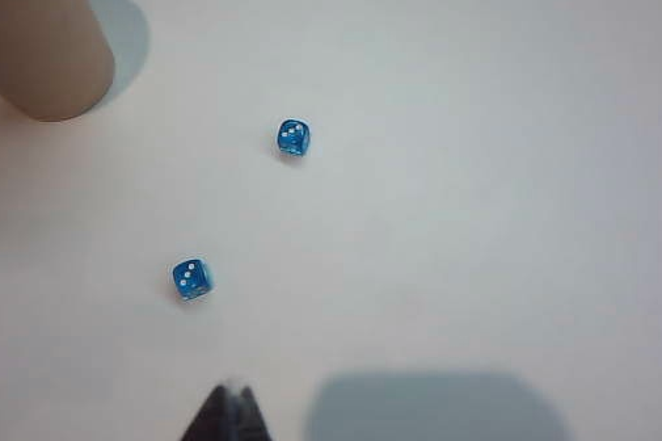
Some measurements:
<question>Estimate the blue die seen at 192,274's real width, not how big it looks in the image. Give it in inches.</question>
<answer>Roughly 0.5 inches</answer>
<question>What's the distance to the blue die seen at 192,274 from the camera position, in inches?</question>
<answer>Roughly 9.1 inches</answer>
